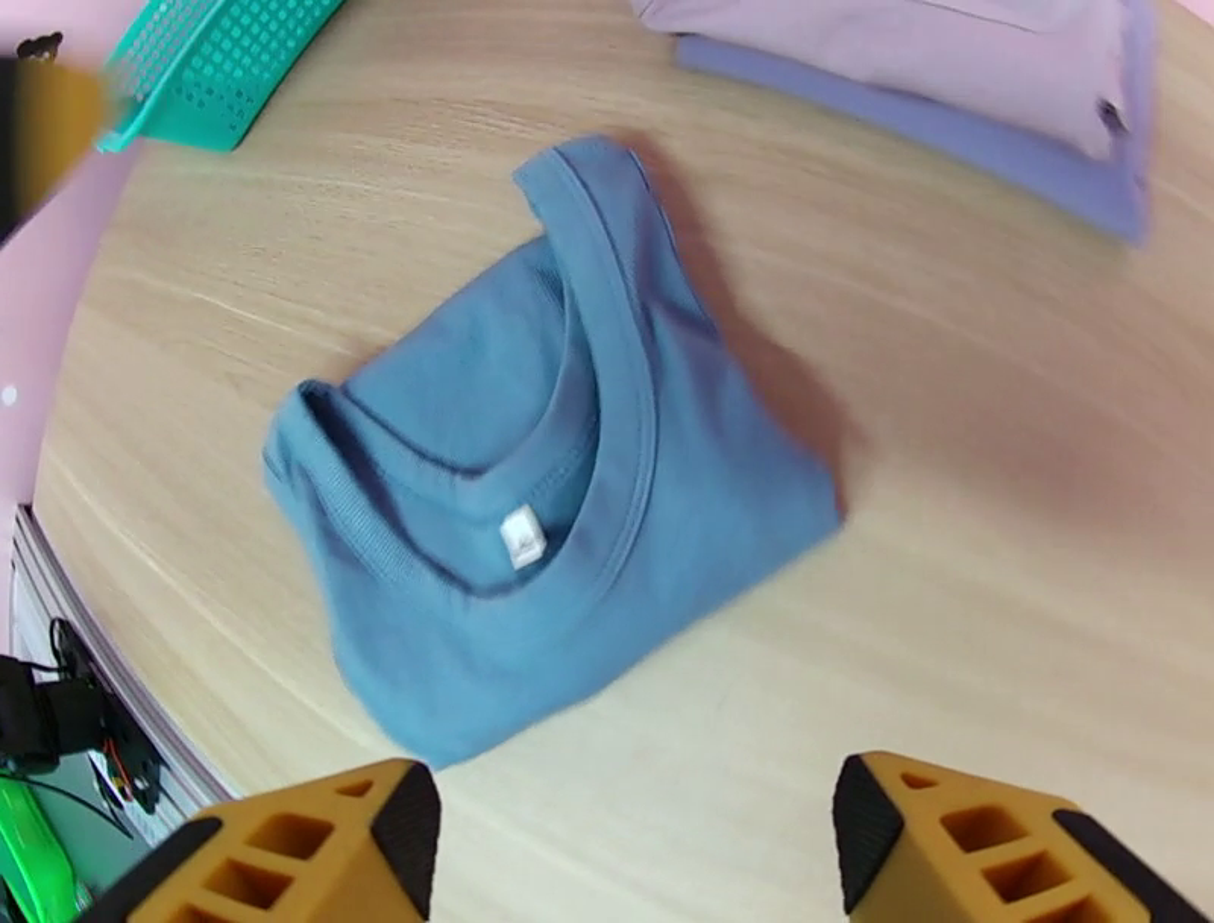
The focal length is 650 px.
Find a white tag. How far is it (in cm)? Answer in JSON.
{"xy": [521, 535], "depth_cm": 23.7}
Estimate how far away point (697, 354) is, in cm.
21.2
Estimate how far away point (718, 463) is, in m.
0.206
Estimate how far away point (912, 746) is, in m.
0.209
